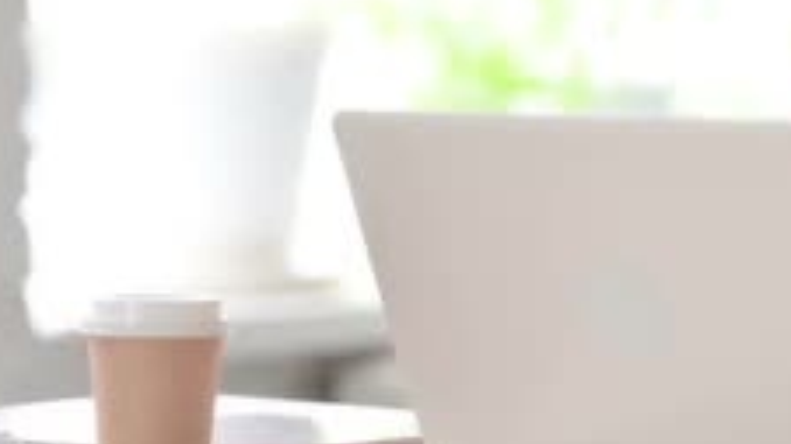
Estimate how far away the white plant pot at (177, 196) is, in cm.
354.7
